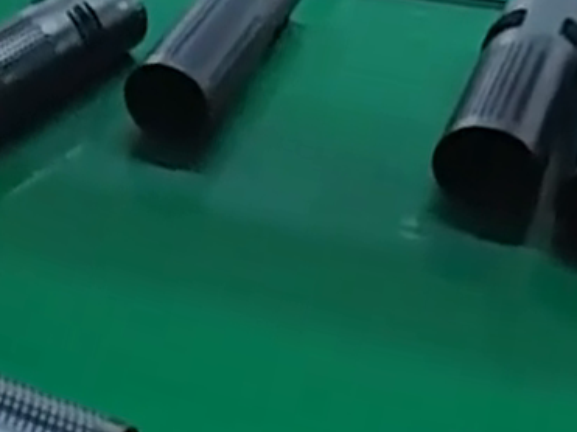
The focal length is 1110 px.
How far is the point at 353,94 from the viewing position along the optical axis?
0.722 meters

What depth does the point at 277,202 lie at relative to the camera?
686 mm

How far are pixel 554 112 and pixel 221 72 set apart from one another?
0.187 m

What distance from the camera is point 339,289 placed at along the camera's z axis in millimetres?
670

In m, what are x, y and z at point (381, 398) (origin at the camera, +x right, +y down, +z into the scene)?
(0.052, 0.106, 0.662)

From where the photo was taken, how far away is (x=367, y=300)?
2.187 ft

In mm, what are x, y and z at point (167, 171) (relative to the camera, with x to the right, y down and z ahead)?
(-75, -27, 688)

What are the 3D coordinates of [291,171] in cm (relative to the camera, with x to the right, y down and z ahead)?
(0.1, -2.7, 69.4)

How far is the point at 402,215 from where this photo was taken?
66.6 centimetres

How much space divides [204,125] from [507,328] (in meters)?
0.204

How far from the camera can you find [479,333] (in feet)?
2.138

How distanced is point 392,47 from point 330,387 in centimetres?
22.3

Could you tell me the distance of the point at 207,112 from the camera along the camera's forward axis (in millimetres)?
649

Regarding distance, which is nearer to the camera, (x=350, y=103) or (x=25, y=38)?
(x=25, y=38)

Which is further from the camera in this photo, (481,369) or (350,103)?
(350,103)

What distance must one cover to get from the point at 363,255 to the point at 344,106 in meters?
0.105

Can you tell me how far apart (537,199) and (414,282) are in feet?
0.261

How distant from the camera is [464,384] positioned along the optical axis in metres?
0.652

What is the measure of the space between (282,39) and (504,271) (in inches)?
8.76

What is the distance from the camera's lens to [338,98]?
2.368 ft
